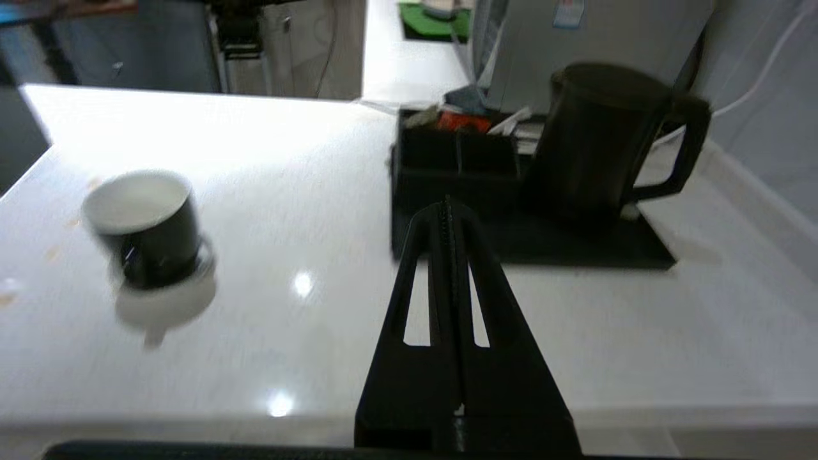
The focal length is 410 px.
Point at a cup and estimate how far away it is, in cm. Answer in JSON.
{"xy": [137, 208], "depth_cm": 36.3}
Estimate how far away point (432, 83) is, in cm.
84.1
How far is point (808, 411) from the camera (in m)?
0.379
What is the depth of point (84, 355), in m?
0.362
